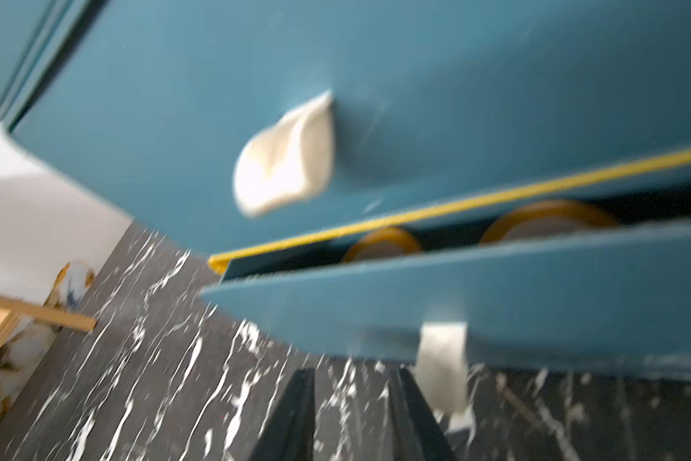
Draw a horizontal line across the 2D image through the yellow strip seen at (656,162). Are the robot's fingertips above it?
No.
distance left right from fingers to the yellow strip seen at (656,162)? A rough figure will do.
5 cm to the right.
